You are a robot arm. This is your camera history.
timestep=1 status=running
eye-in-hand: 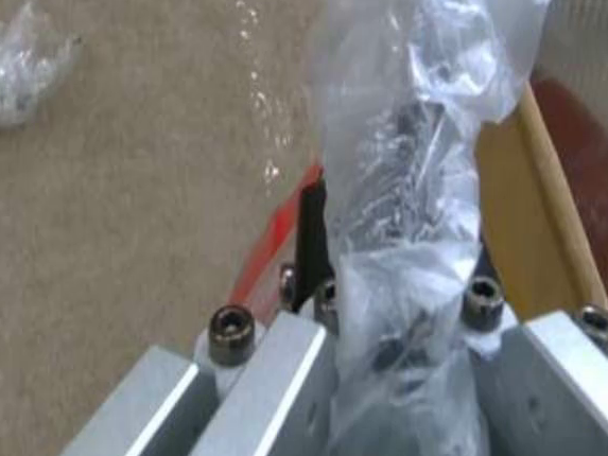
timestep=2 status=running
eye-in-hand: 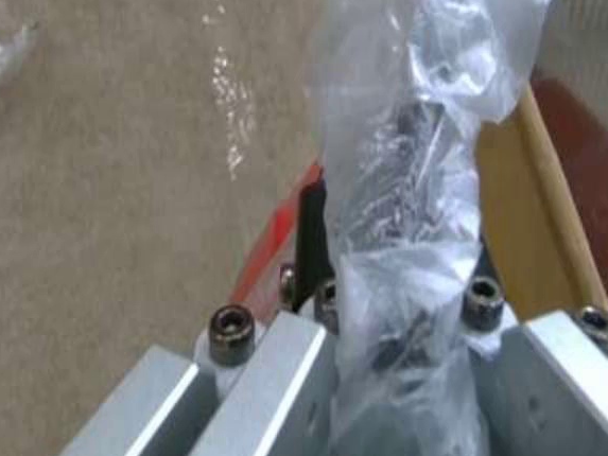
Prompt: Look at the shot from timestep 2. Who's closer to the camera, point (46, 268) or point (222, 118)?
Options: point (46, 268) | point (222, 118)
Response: point (46, 268)

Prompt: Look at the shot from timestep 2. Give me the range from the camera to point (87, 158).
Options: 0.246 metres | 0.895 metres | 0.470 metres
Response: 0.470 metres

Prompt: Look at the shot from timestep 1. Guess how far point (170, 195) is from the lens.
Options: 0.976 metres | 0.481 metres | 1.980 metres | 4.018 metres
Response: 0.481 metres

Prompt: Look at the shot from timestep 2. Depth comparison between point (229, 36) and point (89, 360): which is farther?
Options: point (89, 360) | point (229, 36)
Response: point (229, 36)

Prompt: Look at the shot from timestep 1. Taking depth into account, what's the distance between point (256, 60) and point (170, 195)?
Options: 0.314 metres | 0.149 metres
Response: 0.149 metres

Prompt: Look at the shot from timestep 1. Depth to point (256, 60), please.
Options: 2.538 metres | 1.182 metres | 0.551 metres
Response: 0.551 metres

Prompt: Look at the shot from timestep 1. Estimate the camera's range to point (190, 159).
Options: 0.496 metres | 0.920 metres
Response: 0.496 metres

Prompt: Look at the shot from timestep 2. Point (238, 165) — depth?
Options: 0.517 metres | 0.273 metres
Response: 0.517 metres

